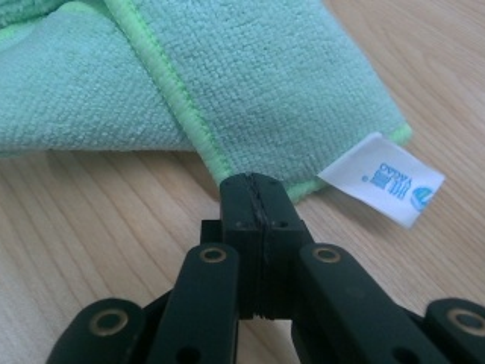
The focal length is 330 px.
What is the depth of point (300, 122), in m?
0.104
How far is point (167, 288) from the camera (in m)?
0.105
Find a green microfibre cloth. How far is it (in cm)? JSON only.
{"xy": [234, 79], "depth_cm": 10.8}
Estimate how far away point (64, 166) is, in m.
0.124
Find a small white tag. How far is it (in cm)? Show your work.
Position in the image: (376, 172)
Edges: (346, 153), (425, 205)
Apparent size = √((425 - 346)² + (205 - 153)²) = 95 px
Real size ≈ 3.0 cm
Distance from the camera = focal length · real size / apparent size = 330 · 3.0 / 95 = 10.4 cm
